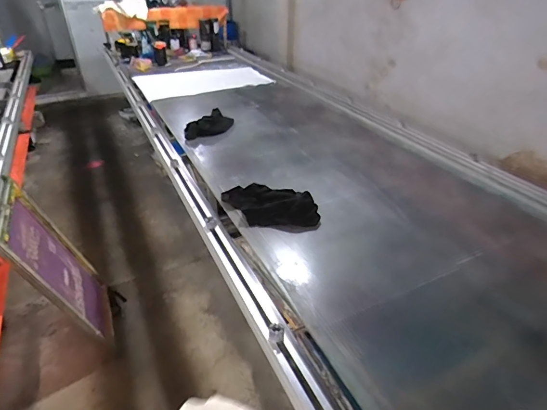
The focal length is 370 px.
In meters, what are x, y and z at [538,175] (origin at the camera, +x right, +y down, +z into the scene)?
(1.387, -0.155, 1.915)

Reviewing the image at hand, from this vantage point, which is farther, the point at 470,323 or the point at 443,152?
the point at 443,152

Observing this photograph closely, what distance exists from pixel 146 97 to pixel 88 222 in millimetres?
988

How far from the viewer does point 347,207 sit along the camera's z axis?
1389 mm

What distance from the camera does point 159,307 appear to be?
1.874 metres

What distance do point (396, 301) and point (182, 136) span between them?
52.41 inches

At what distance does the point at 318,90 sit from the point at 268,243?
1493 mm

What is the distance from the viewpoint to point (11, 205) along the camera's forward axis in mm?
1441

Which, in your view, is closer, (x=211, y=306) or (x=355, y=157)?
(x=355, y=157)

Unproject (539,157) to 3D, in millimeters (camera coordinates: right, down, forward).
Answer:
(1354, -242, 1868)

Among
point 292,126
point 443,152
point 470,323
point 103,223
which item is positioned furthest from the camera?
point 103,223

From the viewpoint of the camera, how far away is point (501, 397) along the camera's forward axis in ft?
2.634

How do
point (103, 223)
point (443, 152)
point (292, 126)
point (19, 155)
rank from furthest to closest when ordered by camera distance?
point (103, 223), point (19, 155), point (292, 126), point (443, 152)

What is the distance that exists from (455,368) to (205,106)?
6.979 ft

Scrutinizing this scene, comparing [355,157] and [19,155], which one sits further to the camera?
[19,155]

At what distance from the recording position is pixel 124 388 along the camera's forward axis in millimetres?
1580

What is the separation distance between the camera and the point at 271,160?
168.9 centimetres

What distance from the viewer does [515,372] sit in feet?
2.774

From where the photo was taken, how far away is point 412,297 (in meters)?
1.049

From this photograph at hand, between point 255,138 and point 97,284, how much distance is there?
1.113m

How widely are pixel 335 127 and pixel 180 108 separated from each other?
3.487 ft

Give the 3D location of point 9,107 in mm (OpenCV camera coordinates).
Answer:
(-1532, -568, 2124)

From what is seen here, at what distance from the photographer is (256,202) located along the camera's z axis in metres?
1.375
